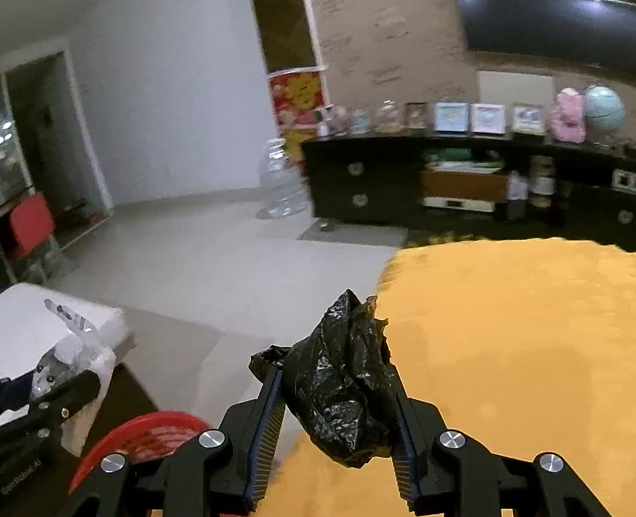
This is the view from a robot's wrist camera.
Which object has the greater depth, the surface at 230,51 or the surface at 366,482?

The surface at 230,51

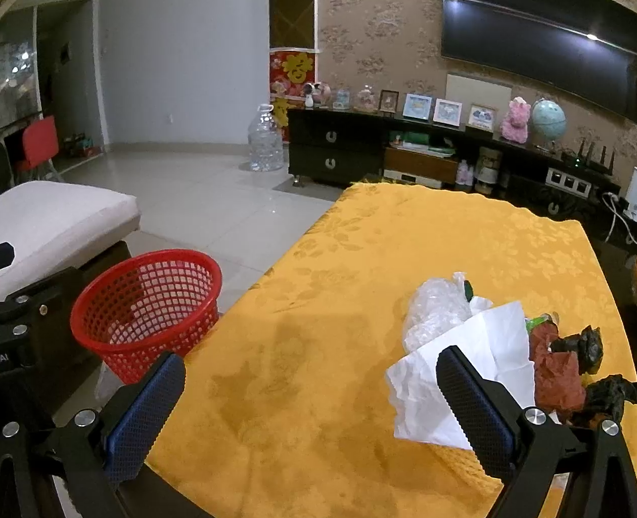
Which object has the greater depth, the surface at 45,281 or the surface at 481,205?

The surface at 481,205

